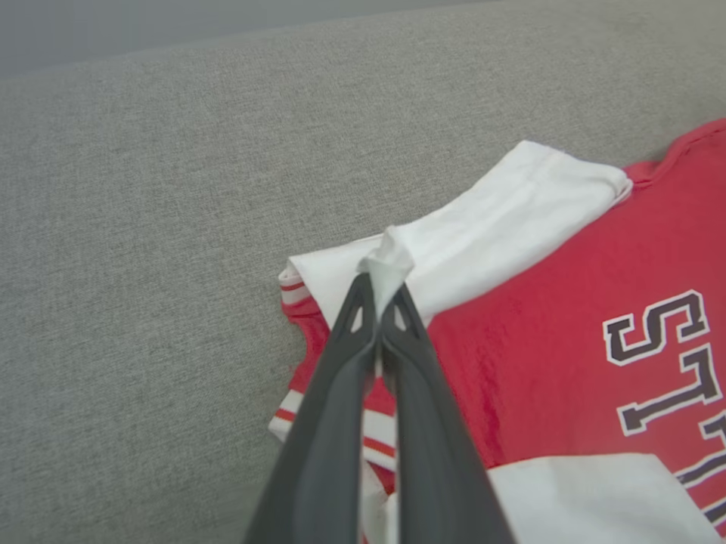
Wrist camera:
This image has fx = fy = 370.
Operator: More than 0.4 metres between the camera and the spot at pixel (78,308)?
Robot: no
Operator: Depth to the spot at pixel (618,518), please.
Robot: 14.6 centimetres
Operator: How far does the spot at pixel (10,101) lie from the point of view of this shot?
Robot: 21.1 centimetres
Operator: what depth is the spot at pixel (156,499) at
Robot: 14.0 centimetres
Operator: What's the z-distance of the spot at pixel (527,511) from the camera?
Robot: 14.6 centimetres
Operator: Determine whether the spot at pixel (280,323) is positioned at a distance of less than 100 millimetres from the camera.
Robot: no
